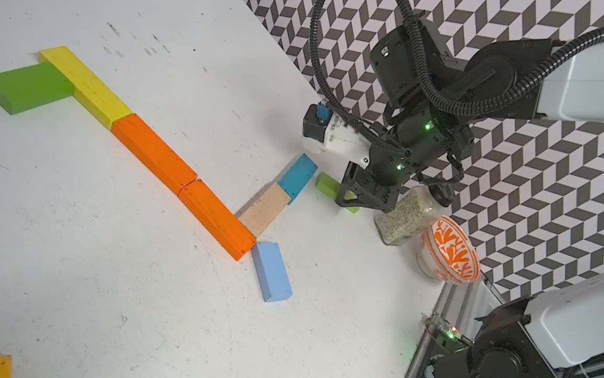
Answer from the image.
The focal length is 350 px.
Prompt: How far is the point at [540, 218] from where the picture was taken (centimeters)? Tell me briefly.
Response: Around 61.7 cm.

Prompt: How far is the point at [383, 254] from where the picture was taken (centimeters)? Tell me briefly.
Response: Around 52.9 cm.

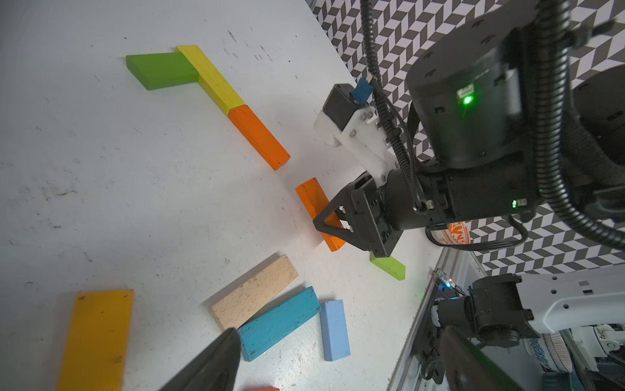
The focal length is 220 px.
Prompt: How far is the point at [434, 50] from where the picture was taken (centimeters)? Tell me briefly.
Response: Around 13.1 cm.

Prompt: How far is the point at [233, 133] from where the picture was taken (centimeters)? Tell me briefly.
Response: Around 29.0 cm.

